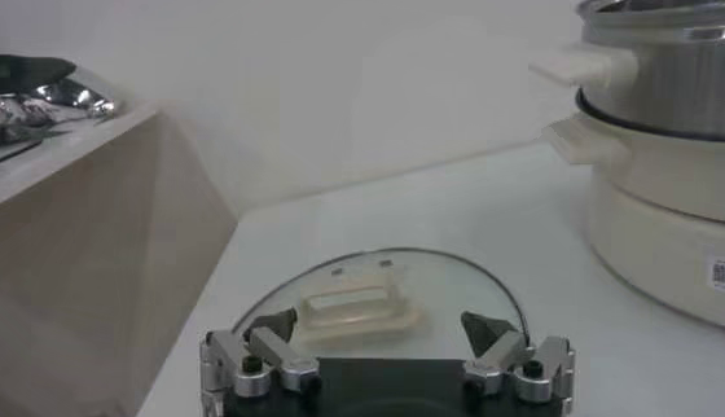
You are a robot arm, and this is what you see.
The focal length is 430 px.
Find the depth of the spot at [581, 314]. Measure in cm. Looks like 34.9 cm.
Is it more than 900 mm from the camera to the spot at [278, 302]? no
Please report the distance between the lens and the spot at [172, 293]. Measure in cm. About 81.4 cm.
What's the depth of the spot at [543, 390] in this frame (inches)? 5.6 in from the camera.
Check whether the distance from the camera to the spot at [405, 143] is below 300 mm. no
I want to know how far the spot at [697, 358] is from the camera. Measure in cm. Roughly 29.0 cm from the viewpoint.
